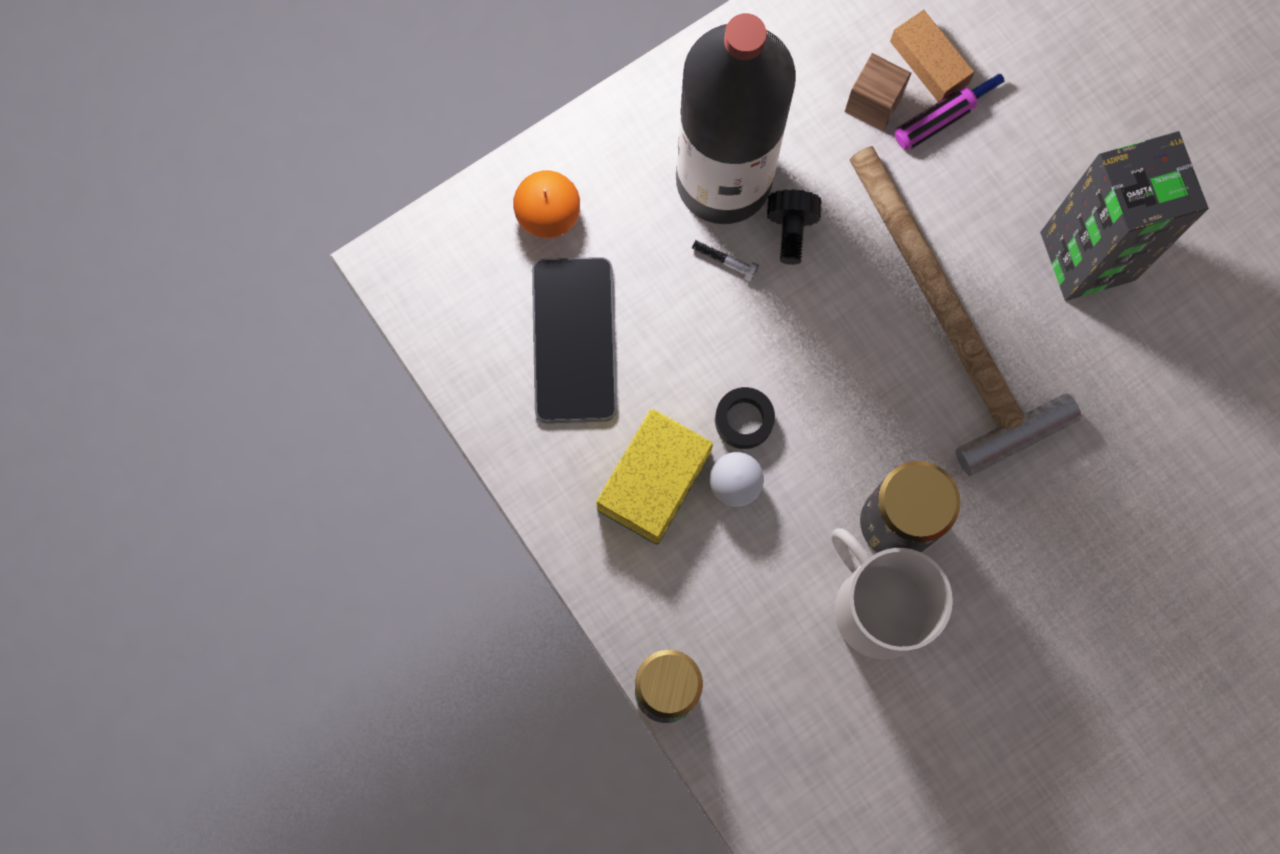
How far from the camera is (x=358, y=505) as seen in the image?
7.892 feet

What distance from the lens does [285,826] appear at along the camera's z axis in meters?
2.32

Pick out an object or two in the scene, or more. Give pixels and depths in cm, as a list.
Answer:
- bottle (732, 119): 130.7 cm
- box (1123, 215): 133.4 cm

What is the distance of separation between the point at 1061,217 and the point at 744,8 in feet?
1.17

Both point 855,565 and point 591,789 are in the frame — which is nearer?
point 855,565

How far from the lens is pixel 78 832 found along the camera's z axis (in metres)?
2.31

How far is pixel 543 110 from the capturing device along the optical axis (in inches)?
99.37

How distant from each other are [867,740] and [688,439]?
29.7 centimetres

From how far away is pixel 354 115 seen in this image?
2521 mm

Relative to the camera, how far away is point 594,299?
1.52m

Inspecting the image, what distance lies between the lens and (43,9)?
2553 millimetres

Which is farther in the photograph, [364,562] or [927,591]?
[364,562]

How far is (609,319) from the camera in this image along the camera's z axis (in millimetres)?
1514

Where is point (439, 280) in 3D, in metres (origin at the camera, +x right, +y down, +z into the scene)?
(-0.180, -0.131, 1.530)

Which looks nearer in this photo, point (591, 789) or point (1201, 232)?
point (1201, 232)

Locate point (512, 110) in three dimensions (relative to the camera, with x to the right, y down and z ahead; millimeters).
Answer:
(-189, -468, 2524)

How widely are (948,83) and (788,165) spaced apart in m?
0.16

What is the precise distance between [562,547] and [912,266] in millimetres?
397
